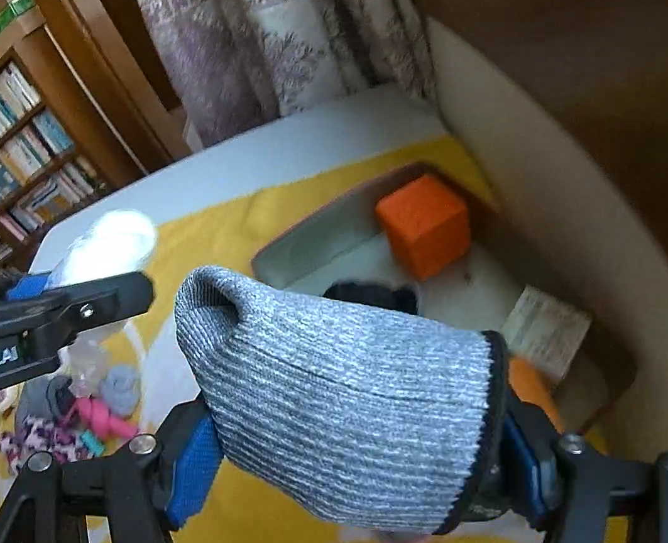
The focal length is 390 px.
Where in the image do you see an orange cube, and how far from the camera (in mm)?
(424, 226), 275 mm

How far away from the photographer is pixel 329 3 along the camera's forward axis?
418 millimetres

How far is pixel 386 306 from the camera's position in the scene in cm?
27.5

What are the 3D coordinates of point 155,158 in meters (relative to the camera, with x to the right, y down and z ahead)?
(-0.816, -0.509, 1.576)

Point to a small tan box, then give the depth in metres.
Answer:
(547, 333), 0.203 metres

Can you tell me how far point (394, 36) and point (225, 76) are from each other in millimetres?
351

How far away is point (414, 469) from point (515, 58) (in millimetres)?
229

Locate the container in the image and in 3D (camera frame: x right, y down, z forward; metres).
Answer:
(295,239), at (-0.032, -0.027, 0.320)

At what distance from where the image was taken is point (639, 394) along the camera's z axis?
166mm

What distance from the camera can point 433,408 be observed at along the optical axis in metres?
0.08

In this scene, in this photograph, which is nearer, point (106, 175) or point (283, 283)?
point (283, 283)

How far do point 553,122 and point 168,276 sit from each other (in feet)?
1.34

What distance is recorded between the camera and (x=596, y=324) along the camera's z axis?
0.638ft

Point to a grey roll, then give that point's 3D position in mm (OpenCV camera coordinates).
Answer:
(119, 386), at (-201, 107, 311)

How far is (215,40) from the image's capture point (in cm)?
53.6

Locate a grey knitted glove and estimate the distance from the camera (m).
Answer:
[345,389], 0.085 m

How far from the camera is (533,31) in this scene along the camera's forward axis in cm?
15.7

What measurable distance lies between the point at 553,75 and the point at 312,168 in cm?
32.9

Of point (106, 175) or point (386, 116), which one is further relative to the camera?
point (106, 175)

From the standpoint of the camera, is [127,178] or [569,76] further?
[127,178]

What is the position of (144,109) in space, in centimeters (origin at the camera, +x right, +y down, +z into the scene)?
(-84.0, -69.9, 144.4)

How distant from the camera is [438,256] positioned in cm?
29.5
